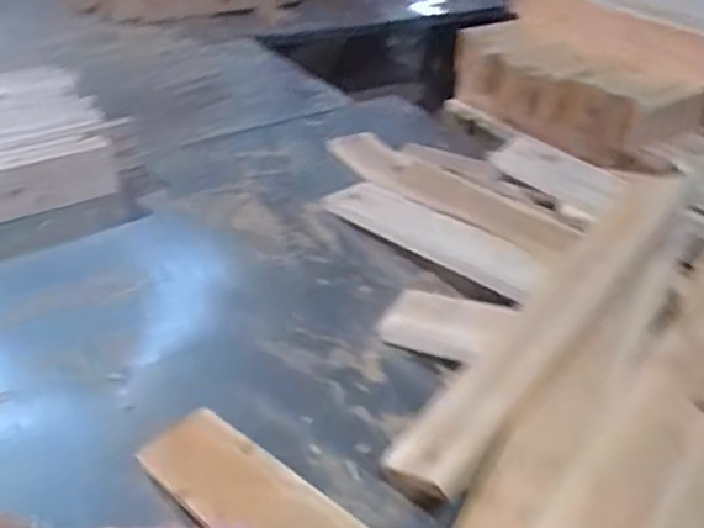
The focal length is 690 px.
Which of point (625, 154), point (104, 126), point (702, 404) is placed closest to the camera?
point (702, 404)

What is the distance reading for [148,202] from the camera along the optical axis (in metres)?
1.06

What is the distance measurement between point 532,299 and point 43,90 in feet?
3.12

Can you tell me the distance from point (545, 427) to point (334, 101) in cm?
99.2

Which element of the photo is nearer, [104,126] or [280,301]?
[280,301]

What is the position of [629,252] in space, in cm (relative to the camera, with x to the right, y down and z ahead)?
(30.0, -1.3, 74.0)

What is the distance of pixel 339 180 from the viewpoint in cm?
110.3

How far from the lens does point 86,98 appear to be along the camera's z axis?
1.19m

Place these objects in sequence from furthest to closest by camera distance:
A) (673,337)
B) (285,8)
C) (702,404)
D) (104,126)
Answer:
(285,8) > (104,126) > (673,337) > (702,404)

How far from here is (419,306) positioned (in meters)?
0.82

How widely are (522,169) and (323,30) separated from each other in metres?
1.16

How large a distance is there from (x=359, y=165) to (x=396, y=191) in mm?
113

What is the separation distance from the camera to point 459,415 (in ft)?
2.05

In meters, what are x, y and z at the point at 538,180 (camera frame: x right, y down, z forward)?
(0.297, -0.132, 1.094)

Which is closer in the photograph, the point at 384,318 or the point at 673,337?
the point at 673,337

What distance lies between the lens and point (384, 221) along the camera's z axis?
1.01 m

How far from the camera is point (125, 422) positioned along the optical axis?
0.69 metres

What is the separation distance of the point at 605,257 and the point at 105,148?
0.74 meters

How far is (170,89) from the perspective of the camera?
1.47 m

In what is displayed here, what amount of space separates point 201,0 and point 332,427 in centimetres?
150.7

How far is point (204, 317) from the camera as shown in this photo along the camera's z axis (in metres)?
0.81

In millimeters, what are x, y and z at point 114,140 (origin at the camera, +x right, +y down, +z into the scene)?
(-367, -191, 1072)

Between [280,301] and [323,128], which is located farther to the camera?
[323,128]
